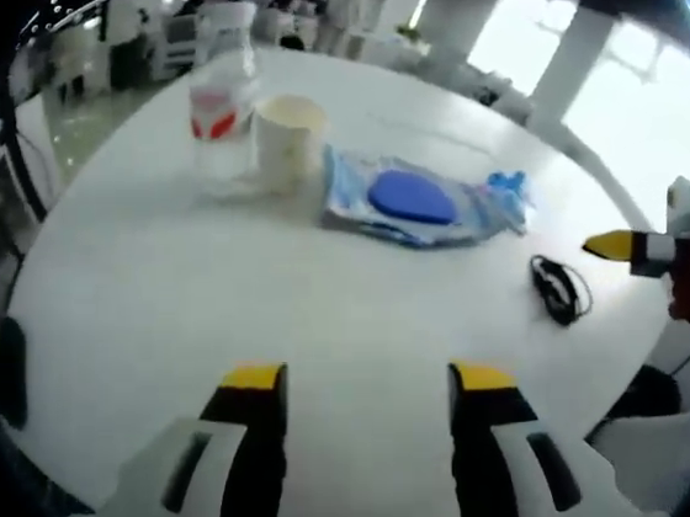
Estimate the camera's range to point 362,361.
Options: 27cm | 17cm | 42cm | 11cm

17cm

I'd like to know which is nearer the camera: point 255,139 or point 493,128.
Options: point 493,128 | point 255,139

point 255,139

I need to know if point 314,435 is closer than 6cm to the camera.
Options: Yes | No

No

Please tell me whether point 388,164 or point 263,332 is farther from the camera.
Options: point 263,332 | point 388,164

point 388,164

I want to know how far point 314,435 is from point 473,123.
Options: 81cm | 173cm

81cm

